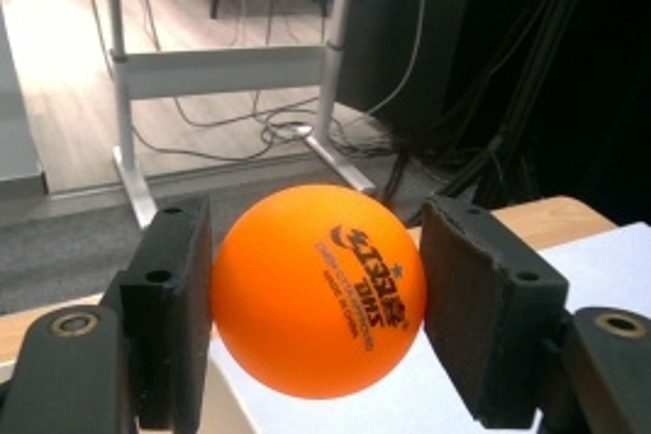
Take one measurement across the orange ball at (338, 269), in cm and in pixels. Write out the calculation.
Real size ≈ 4.4 cm
Opposite edges: (242, 366), (394, 215)
Apparent size = √((394 − 242)² + (366 − 215)²) = 214 px
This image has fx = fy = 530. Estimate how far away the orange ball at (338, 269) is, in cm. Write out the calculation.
Distance from the camera = focal length × real size ÷ apparent size = 530 × 4.4 ÷ 214 = 10.9 cm
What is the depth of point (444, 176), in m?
2.060
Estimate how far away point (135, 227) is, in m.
1.648
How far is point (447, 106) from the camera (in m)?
1.868
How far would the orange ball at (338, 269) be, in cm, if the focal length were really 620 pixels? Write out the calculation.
Distance from the camera = focal length × real size ÷ apparent size = 620 × 4.4 ÷ 214 = 12.7 cm
